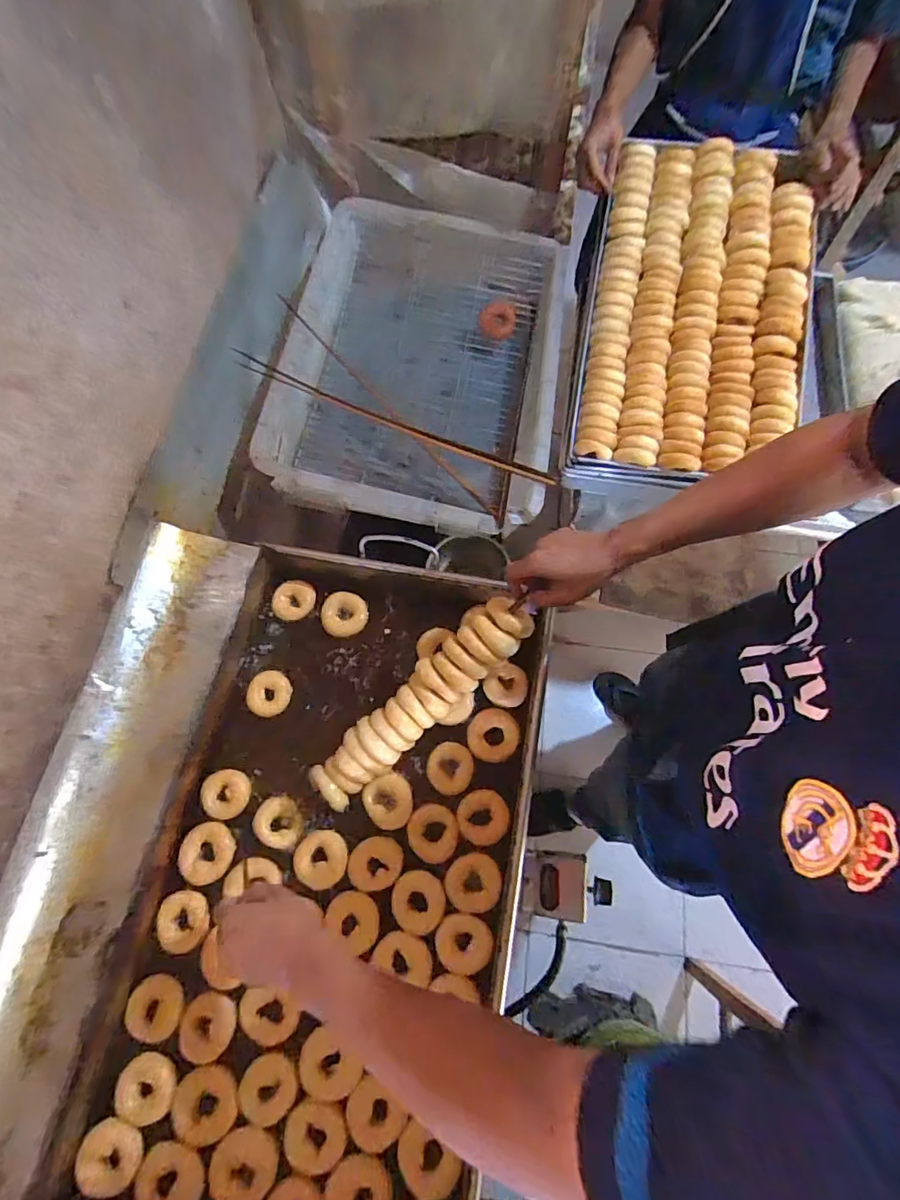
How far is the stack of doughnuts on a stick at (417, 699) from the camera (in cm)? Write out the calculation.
Edges: (327, 804), (526, 608)
Actual size ≈ 40.2 cm
Size in the image = sqrt((526 - 327)^2 + (804 - 608)^2) = 279 px
Focal length ≈ 510 px
Depth = focal length * actual size / size in the image = 510 * 40.2 / 279 = 73.5 cm
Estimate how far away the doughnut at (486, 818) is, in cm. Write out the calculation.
Edges: (483, 789), (483, 847)
Actual size ≈ 8.4 cm
Size in the image = 847 - 789 = 58 px
Depth = focal length * actual size / size in the image = 510 * 8.4 / 58 = 73.9 cm
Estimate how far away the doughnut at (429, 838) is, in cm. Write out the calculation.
Edges: (432, 803), (432, 865)
Actual size ≈ 8.7 cm
Size in the image = 865 - 803 = 62 px
Depth = focal length * actual size / size in the image = 510 * 8.7 / 62 = 71.6 cm
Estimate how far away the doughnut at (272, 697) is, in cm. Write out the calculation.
Edges: (269, 669), (269, 718)
Actual size ≈ 7.6 cm
Size in the image = 718 - 669 = 49 px
Depth = focal length * actual size / size in the image = 510 * 7.6 / 49 = 79.1 cm
